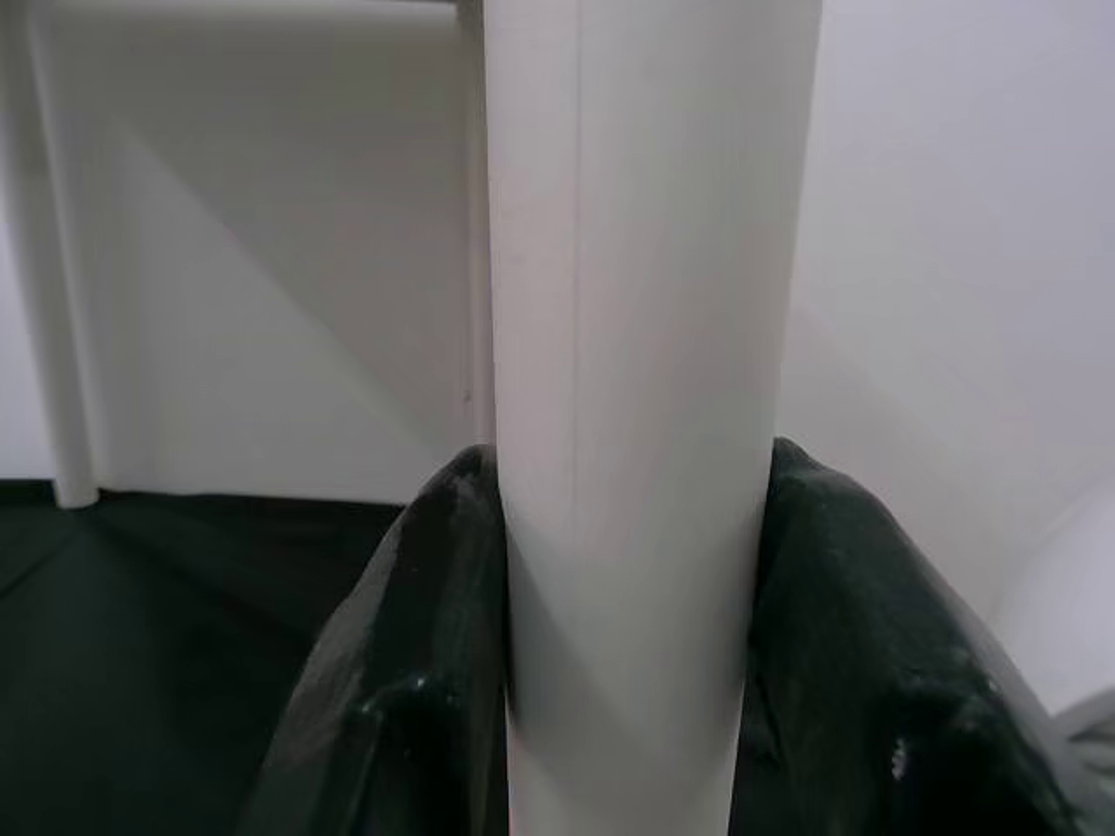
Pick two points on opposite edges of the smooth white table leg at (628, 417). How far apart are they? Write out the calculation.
True span ≈ 2.9 cm
Opposite edges: (497, 417), (772, 417)
Span in pixels = 772 − 497 = 275 px
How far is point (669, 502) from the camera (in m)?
0.069
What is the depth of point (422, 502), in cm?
7.9
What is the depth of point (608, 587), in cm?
7.2
